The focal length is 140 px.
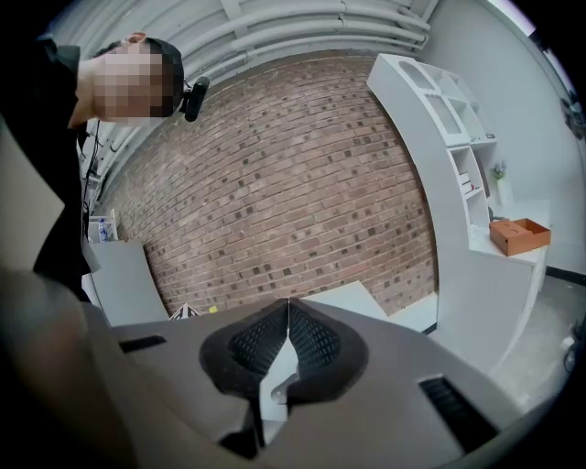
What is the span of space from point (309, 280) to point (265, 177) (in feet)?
2.167

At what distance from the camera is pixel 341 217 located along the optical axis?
74.4 centimetres

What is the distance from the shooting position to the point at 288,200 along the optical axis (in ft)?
2.510

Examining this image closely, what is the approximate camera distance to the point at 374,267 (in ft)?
2.437

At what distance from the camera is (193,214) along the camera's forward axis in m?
0.834

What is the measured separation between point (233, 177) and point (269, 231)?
0.414 metres

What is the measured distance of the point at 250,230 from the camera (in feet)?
2.614

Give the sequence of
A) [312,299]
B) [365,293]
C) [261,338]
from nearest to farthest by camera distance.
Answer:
[261,338] → [365,293] → [312,299]

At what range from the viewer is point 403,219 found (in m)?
0.710

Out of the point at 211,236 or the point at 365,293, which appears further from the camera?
the point at 211,236

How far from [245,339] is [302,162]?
82.9cm

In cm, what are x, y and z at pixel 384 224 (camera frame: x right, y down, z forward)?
(53.9, -4.5, 72.4)

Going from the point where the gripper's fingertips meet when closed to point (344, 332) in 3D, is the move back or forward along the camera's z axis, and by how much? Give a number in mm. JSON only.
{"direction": "back", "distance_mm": 48}

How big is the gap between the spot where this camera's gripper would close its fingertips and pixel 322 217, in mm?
684

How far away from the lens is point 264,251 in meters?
0.796

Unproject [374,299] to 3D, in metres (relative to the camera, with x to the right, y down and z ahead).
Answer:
(0.525, 0.423, 0.753)

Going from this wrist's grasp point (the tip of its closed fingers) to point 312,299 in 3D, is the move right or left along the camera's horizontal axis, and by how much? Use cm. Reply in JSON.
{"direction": "right", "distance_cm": 11.9}

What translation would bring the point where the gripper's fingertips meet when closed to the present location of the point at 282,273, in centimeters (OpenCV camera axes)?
(-5.1, 18.7, 68.6)

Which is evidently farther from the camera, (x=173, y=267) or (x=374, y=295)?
(x=173, y=267)

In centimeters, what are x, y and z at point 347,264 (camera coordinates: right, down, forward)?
(31.8, 18.3, 75.6)

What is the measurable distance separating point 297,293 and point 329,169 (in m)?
0.748

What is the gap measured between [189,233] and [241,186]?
0.511 metres

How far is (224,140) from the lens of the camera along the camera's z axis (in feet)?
2.568

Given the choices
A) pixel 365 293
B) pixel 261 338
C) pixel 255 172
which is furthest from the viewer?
pixel 255 172

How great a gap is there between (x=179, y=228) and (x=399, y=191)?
1.516 metres

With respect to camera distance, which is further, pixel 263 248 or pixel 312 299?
pixel 263 248

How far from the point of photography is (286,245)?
30.75 inches
